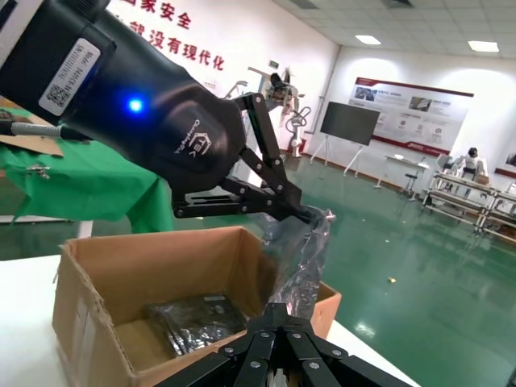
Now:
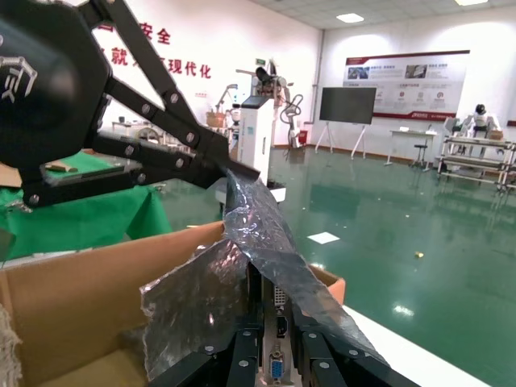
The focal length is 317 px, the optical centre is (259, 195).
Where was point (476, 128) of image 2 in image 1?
[465, 169]
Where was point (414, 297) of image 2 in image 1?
[380, 318]
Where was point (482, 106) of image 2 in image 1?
[475, 149]
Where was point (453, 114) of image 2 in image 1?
[447, 152]
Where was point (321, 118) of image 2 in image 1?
[322, 130]
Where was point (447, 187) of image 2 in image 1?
[429, 220]
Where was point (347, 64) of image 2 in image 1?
[357, 83]
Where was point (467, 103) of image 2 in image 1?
[461, 144]
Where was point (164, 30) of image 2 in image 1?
[185, 14]
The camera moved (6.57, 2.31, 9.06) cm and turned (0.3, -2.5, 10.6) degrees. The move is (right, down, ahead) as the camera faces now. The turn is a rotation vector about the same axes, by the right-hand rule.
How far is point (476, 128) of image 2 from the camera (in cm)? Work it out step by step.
Same point in image 1: (465, 169)
Lens distortion: small
Without the rotation = (465, 169) rotated by (-0.3, 2.5, -10.6) degrees = (477, 130)
Disparity in y = 130 - 128 = 2 px, too small to triangulate
Depth by eye: about 572.9 cm
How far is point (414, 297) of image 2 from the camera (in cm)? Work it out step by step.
Same point in image 1: (380, 318)
Lens distortion: small
Without the rotation = (380, 318) rotated by (-0.3, 2.5, -10.6) degrees = (418, 296)
Disparity in x = 418 - 414 = 4 px, too small to triangulate
Depth by eye: about 199.4 cm
